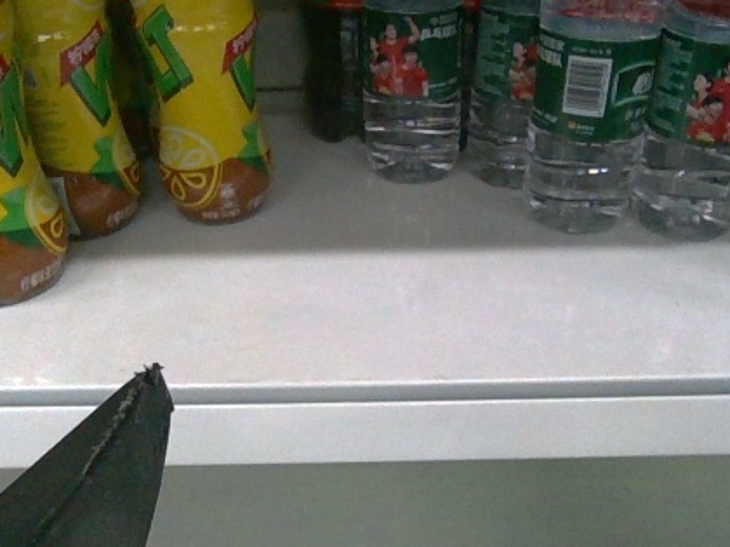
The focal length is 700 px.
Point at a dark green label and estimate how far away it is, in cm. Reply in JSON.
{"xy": [595, 82], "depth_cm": 35.9}
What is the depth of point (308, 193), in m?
0.456
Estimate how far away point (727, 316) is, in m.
0.342
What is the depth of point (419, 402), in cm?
30.1
